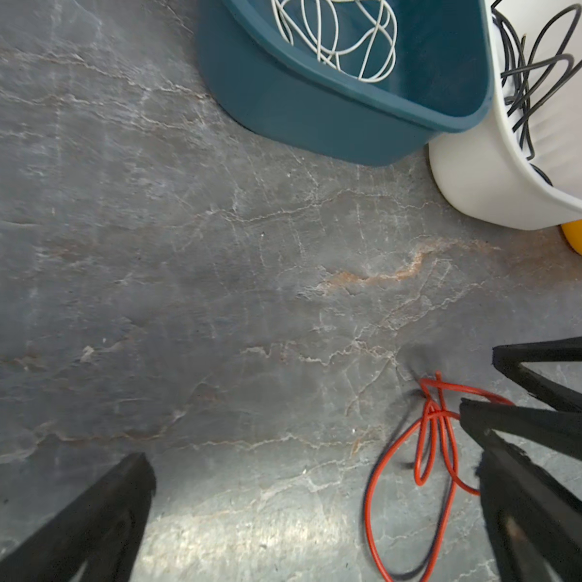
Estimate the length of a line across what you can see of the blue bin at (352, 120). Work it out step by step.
Actual size ≈ 15.4 cm
Edge pixels: (205, 82), (493, 82)
Size in pixels = 493 - 205 = 288 px
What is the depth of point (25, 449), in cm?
11.9
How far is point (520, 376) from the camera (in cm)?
20.1
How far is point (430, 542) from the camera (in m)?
0.19
